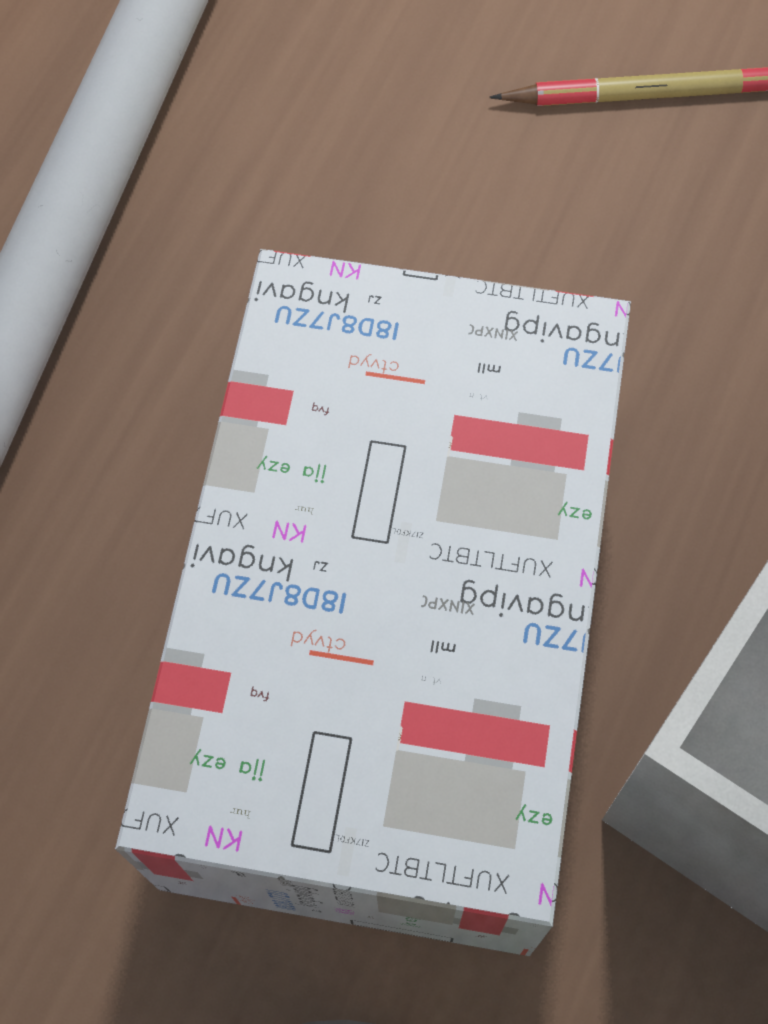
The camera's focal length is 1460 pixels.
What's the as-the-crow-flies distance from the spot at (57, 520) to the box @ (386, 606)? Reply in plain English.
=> In the real scene, the spot at (57, 520) and the box @ (386, 606) are separated by 4.9 inches, point to point.
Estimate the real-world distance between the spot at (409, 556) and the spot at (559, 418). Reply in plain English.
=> As the crow flies, the spot at (409, 556) to the spot at (559, 418) is 2.0 inches.
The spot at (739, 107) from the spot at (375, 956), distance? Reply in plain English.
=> A straight line from the spot at (739, 107) to the spot at (375, 956) would be 11.3 inches long.
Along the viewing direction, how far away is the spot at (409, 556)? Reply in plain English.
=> The picture puts the spot at (409, 556) at a depth of 13.5 inches.
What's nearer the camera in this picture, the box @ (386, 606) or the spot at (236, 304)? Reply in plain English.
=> Weighing the box @ (386, 606) against the spot at (236, 304) for camera distance, the nearer is the box @ (386, 606).
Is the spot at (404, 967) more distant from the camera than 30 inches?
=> no
